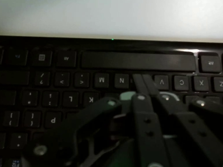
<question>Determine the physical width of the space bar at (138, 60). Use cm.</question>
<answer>1.7 cm</answer>
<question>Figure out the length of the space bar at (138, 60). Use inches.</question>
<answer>4.3 in</answer>
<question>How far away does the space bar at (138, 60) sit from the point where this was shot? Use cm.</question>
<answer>20.8 cm</answer>
